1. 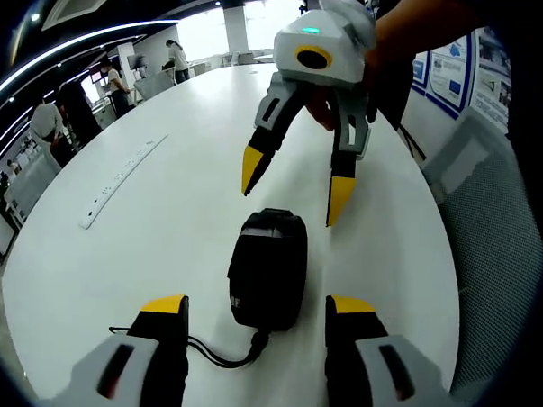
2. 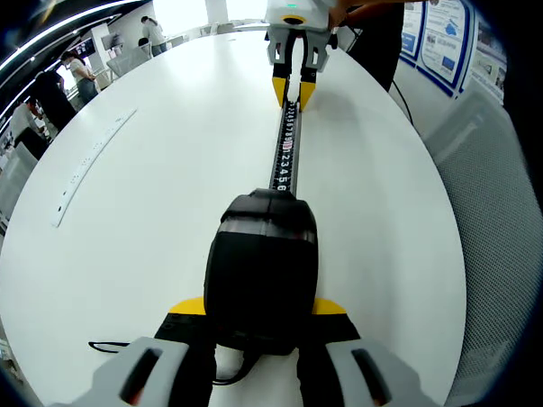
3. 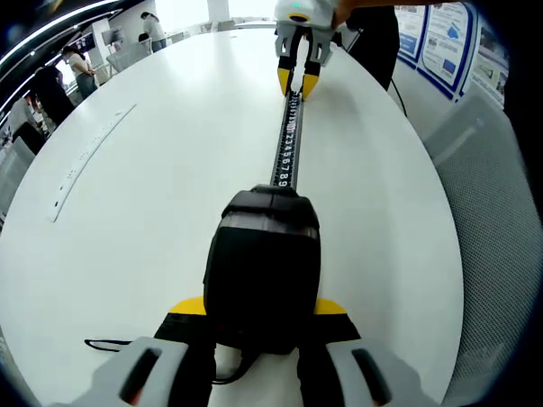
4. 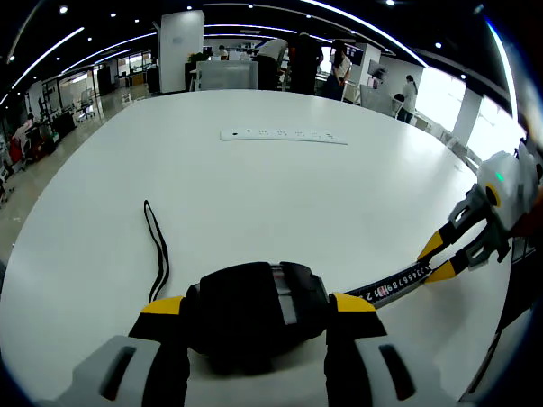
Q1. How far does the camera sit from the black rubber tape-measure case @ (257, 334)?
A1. The camera is 7.2 centimetres from the black rubber tape-measure case @ (257, 334).

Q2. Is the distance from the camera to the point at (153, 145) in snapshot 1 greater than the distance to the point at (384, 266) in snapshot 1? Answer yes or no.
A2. yes

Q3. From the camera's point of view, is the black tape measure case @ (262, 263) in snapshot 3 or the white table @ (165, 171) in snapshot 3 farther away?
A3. My answer is the white table.

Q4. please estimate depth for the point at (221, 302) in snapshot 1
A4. About 14.7 centimetres from the camera.

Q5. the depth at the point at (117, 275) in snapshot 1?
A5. 15.7 centimetres or so.

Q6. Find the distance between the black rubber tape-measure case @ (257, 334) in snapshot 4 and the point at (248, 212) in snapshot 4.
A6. Looks like 15.5 centimetres.

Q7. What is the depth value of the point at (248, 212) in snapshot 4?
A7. Estimated at 21.8 centimetres.

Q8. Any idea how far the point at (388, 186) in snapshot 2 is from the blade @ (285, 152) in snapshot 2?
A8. It comes to 12.5 centimetres.

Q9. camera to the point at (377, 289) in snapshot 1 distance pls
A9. The depth is 14.6 centimetres.

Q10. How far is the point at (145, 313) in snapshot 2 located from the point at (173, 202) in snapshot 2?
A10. Somewhere around 11.3 centimetres.

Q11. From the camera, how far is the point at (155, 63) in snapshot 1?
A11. Around 282.6 centimetres.

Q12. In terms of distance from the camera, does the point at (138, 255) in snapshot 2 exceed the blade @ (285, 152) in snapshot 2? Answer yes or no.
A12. no

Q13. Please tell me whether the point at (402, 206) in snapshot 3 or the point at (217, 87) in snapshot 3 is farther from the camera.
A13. The point at (217, 87) in snapshot 3 is the farther one.

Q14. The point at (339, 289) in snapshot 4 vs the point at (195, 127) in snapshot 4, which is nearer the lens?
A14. The point at (339, 289) in snapshot 4 sits closer.

